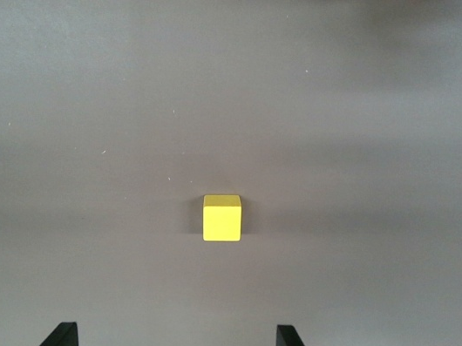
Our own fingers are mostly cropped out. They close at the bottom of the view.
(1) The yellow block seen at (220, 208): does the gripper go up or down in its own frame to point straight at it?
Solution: Move the gripper up.
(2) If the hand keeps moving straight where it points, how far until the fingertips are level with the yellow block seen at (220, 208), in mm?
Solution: The yellow block seen at (220, 208): 275 mm.
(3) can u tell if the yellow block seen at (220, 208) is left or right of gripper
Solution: Should be right.
